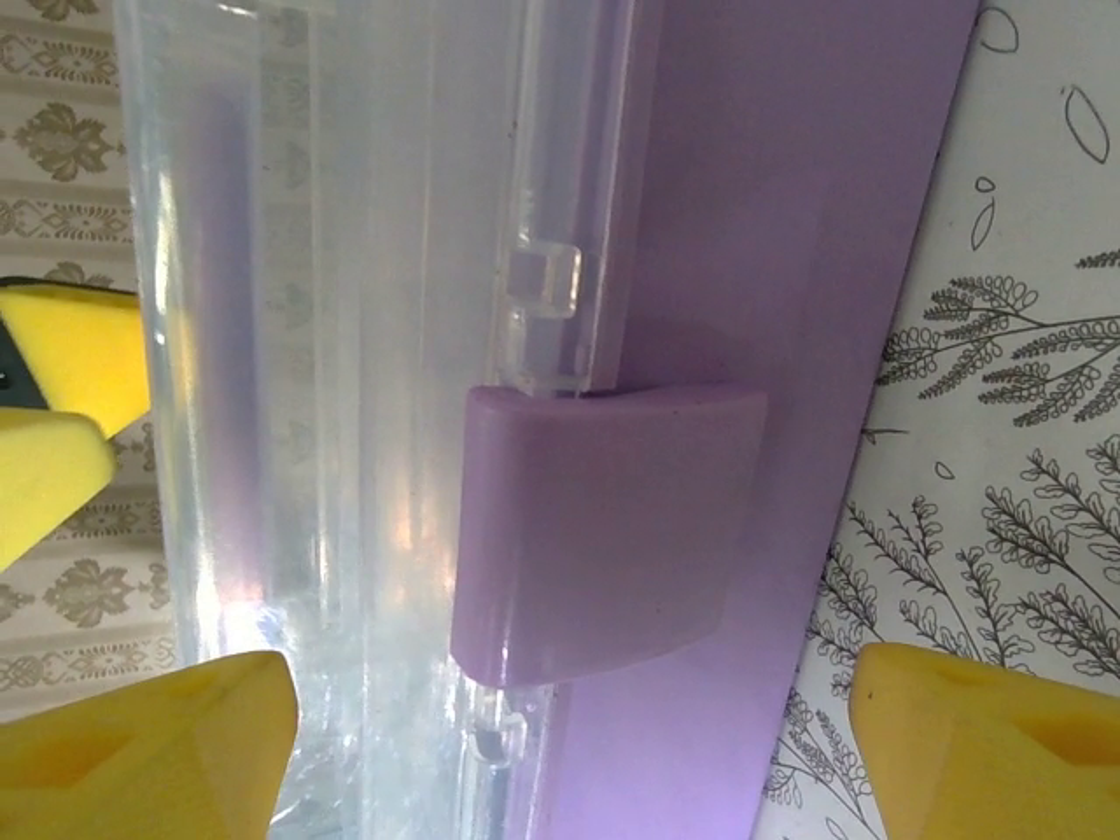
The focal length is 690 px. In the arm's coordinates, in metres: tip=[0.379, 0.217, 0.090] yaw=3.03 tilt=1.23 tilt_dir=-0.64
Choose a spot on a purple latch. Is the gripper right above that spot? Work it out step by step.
Purple latch: at (604, 503)
Where the gripper would land: (955, 621)
Error right in the picture ≈ -0.003 m
Error up in the picture ≈ 0.023 m
Picture right, in the arm's axes = (cos(yaw), sin(yaw)) = (cos(3.03), sin(3.03)) = (-0.994, 0.111)
Picture up, in the arm's axes = (-sin(yaw), cos(yaw)) = (-0.111, -0.994)
Move = error right · picture right + error up · picture up = -0.003 · (-0.994, 0.111) + 0.023 · (-0.111, -0.994) = (0.000, -0.023) m
New position = tip + move = (0.379, 0.217) + (0.000, -0.023) = (0.379, 0.194) m
Distance to move = √(0.000² + (-0.023)²) = 0.023 m
Lined up (within 0.02 m)? 0.023 ≥ 0.02, so no
